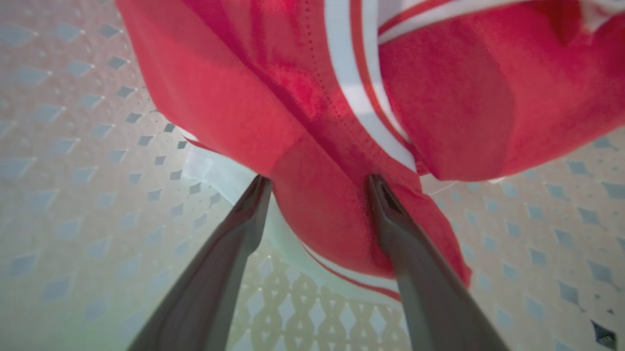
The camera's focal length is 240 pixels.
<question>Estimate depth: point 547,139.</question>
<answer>About 9.2 cm.</answer>
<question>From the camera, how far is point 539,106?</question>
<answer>Depth: 8.8 cm.</answer>
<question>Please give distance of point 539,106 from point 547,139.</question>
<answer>It comes to 1.5 cm.</answer>
